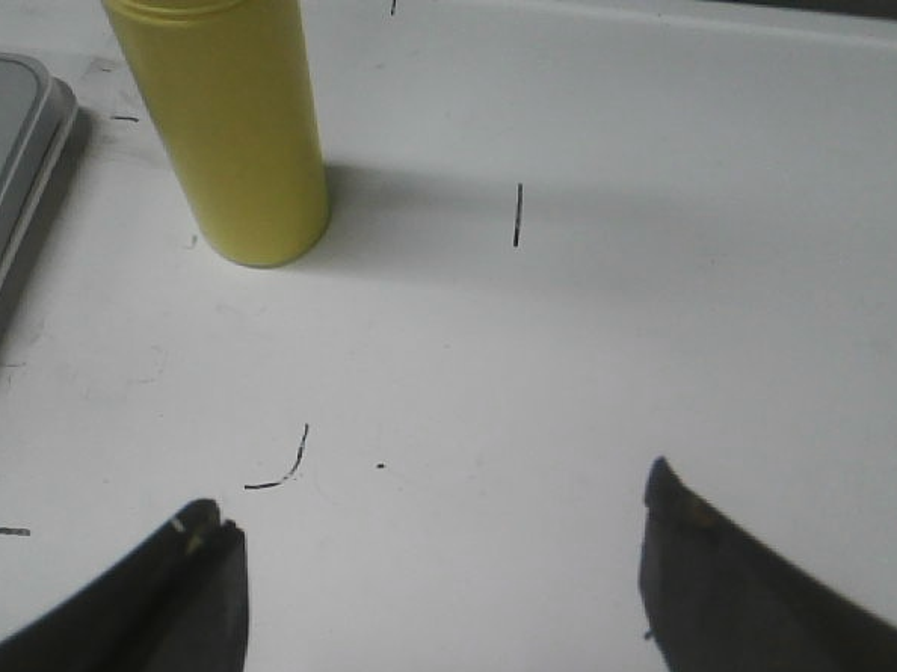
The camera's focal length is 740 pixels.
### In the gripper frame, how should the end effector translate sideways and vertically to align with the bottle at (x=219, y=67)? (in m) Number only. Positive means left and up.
0.070, 0.070

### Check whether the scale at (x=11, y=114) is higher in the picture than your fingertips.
yes

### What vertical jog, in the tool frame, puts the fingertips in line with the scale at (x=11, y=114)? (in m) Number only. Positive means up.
0.050

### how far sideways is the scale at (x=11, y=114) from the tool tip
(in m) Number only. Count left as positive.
0.192

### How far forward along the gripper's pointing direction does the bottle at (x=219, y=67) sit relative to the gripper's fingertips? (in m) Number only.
0.160

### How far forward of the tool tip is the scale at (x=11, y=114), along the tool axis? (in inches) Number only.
10.0

